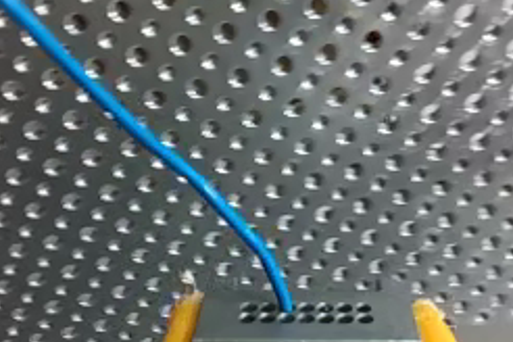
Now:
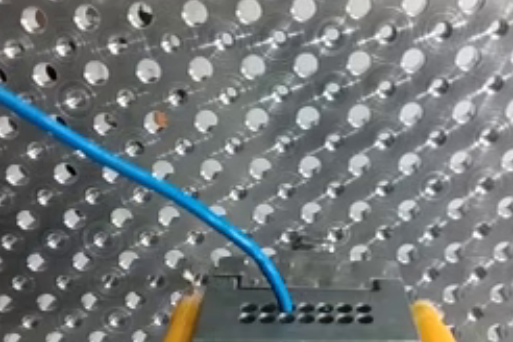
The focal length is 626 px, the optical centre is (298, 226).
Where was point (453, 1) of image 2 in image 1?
out of view
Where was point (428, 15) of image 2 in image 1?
out of view
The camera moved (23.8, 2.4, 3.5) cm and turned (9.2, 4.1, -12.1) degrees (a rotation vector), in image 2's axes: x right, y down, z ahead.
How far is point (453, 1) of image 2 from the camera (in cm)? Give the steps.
Same point in image 1: out of view, so can't triangulate
Depth by eye ≈ 22.1 cm
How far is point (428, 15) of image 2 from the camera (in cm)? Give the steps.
Same point in image 1: out of view, so can't triangulate
Depth by eye ≈ 22.3 cm
